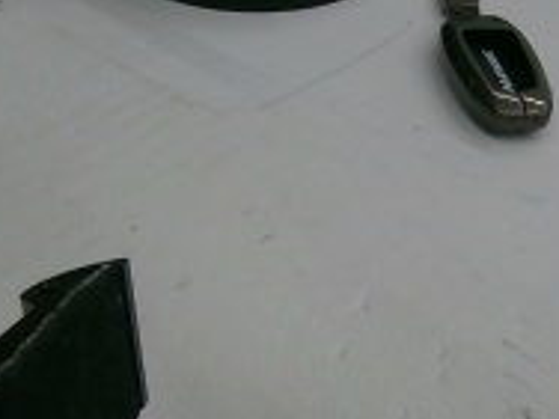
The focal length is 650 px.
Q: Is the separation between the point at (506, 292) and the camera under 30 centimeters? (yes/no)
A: yes
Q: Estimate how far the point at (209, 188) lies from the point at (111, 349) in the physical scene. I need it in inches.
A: ~6.1 inches
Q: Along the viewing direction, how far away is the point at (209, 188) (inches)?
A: I'd say 9.4 inches.
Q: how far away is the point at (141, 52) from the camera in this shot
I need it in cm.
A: Estimated at 31.6 centimeters.
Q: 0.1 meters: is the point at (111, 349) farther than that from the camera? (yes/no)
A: no
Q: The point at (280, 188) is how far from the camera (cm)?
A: 23.8 centimeters, roughly.
